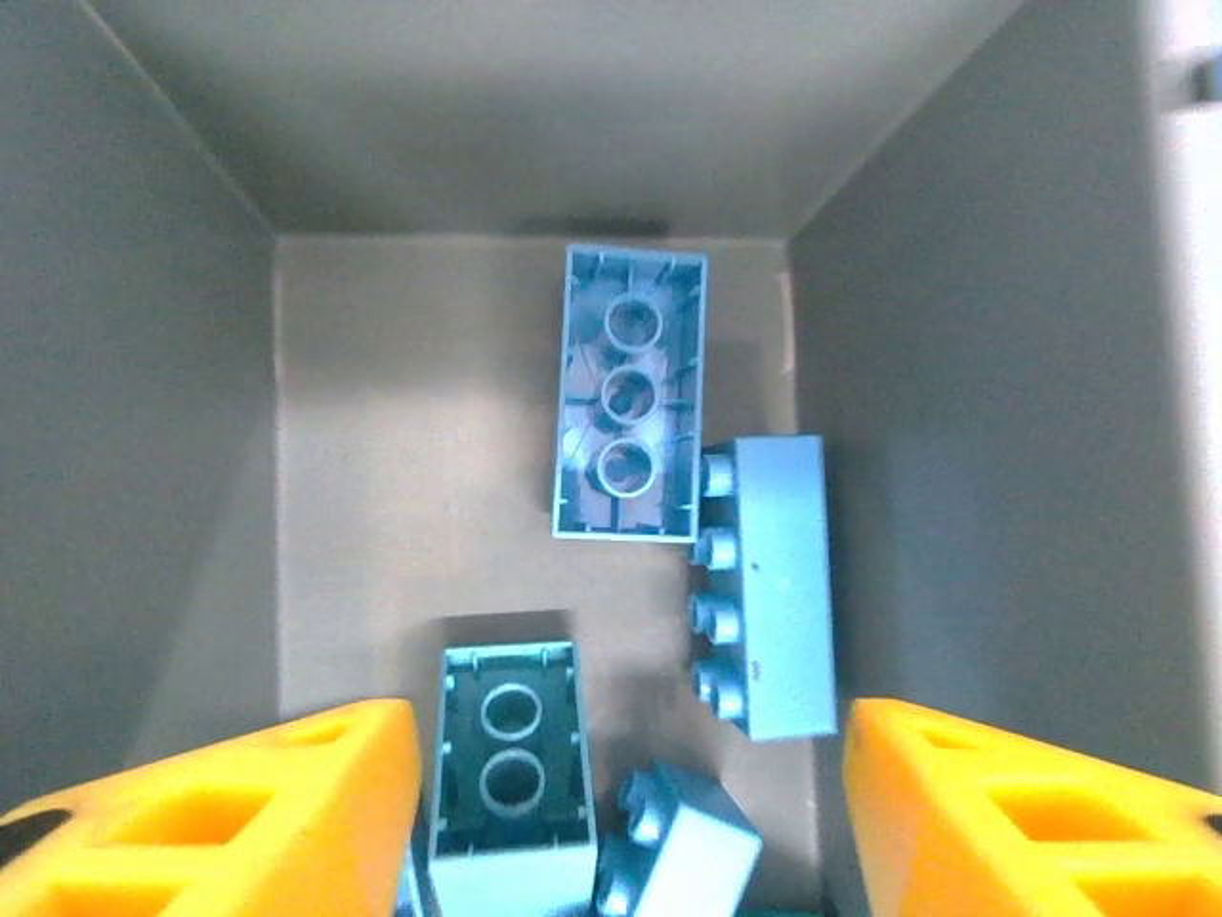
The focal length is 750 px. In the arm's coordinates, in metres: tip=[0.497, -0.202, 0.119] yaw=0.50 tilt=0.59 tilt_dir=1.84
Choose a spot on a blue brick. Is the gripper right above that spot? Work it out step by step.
Blue brick: at (760, 610)
Going straight down, the gripper lands at: (577, 657)
Offset right in the picture ≈ 0.036 m
Offset up in the picture ≈ 0.012 m
Picture right, in the arm's axes = (cos(yaw), sin(yaw)) = (cos(0.50), sin(0.50)) = (0.878, 0.479)
Picture up, in the arm's axes = (-sin(yaw), cos(yaw)) = (-0.479, 0.878)
Move = offset right * picture right + offset up * picture up = 0.036 * (0.878, 0.479) + 0.012 * (-0.479, 0.878) = (0.026, 0.028) m
Target = tip + move = (0.497, -0.202) + (0.026, 0.028) = (0.523, -0.174) m
Distance to move = sqrt(0.026^2 + 0.028^2) = 0.038 m
Lined up (within 0.02 m)? 0.038 >= 0.02, so no
